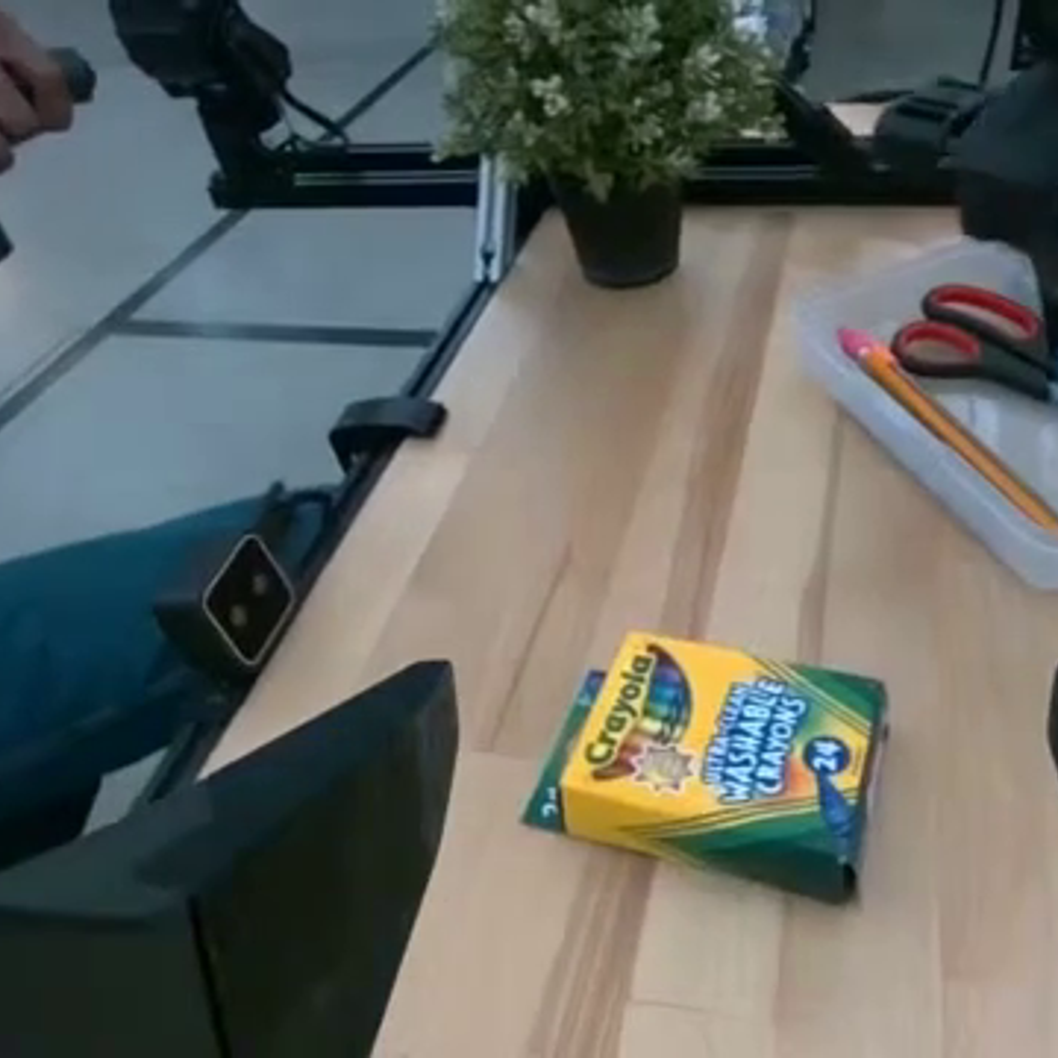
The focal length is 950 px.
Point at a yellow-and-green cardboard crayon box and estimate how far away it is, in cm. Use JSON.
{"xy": [718, 750], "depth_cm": 32.1}
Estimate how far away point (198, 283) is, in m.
2.392
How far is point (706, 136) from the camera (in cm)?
48.7
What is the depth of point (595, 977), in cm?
29.6
